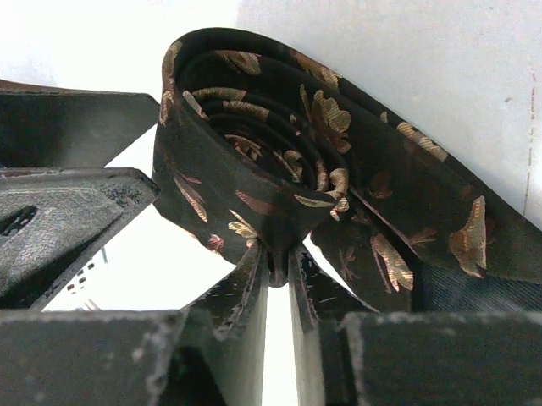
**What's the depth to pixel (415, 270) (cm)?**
13 cm

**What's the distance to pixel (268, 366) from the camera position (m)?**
0.25 m

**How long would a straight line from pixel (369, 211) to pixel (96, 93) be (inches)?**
5 in

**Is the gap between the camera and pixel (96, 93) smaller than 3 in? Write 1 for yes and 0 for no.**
0

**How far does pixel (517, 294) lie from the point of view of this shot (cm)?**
11 cm

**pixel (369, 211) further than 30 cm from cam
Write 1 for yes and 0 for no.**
0

